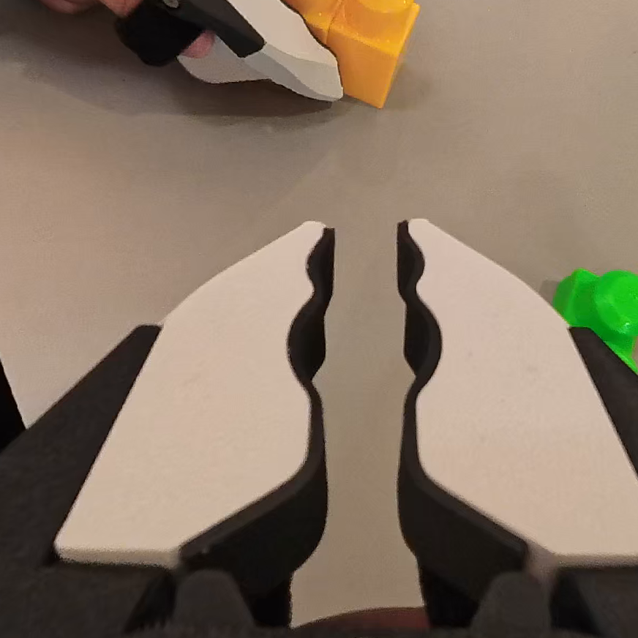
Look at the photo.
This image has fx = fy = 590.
the spot at pixel (314, 215) distance from lens (mm): 258
the spot at pixel (524, 480) distance from lens (mm): 70
the spot at pixel (140, 290) distance from lens (mm): 243
the spot at pixel (620, 162) distance from lens (mm): 279
the spot at pixel (468, 235) distance from lens (mm): 262
the spot at pixel (363, 238) distance from lens (mm): 257
